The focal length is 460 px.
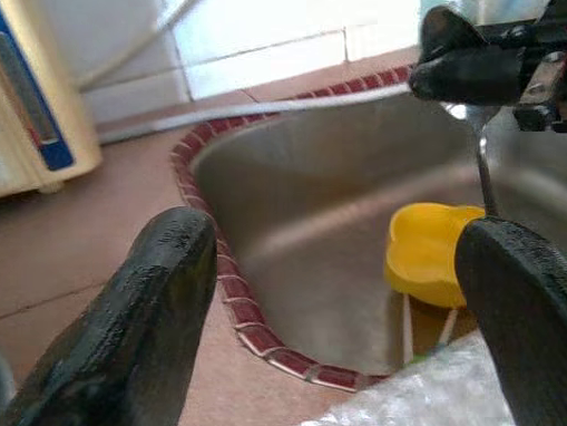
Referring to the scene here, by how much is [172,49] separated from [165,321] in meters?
0.44

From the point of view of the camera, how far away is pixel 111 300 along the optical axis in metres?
0.07

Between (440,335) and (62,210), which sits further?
(440,335)

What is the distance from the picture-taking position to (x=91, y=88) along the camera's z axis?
451 millimetres

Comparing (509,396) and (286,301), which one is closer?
(509,396)

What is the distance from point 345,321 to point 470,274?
330 mm

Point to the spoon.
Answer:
[484,164]

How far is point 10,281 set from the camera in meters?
0.27

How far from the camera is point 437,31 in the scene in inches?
9.28

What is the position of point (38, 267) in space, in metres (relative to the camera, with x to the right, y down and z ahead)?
(-0.148, 0.033, 0.279)

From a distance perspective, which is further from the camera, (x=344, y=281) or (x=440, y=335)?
(x=344, y=281)

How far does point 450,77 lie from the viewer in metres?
0.23

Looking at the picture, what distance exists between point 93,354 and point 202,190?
0.34 m

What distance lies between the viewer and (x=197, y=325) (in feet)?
0.29

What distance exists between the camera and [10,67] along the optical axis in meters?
0.28

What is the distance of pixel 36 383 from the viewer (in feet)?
0.19

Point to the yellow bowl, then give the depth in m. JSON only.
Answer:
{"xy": [428, 248], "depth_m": 0.410}

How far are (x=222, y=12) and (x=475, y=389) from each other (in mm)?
437

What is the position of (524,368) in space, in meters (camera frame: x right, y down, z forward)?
(0.042, 0.027, 0.075)
